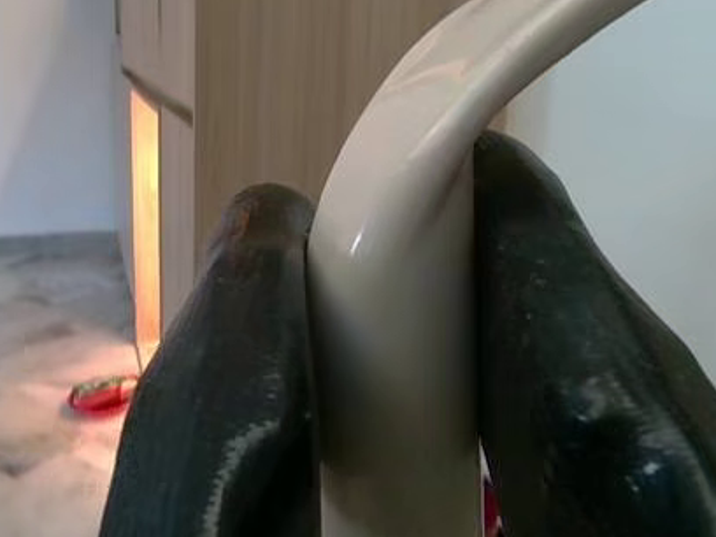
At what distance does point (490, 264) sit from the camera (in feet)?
0.226

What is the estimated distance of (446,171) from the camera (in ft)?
0.233

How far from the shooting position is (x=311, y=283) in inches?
3.04

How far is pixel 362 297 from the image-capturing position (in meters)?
0.074

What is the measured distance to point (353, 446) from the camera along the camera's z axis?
0.078 metres

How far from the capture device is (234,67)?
0.842 meters

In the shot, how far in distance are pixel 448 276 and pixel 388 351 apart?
1.0cm

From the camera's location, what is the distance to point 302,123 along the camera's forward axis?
88.9 cm

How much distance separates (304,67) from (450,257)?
837 mm

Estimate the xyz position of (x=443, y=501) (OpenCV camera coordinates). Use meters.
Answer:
(0.009, 0.026, 0.081)

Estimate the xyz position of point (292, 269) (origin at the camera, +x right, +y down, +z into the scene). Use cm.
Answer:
(-0.7, 0.0, 7.2)

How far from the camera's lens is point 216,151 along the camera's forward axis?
34.12 inches

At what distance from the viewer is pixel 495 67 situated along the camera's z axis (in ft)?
0.227

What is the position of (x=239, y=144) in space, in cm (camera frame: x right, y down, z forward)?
(-14.9, -15.6, 87.2)
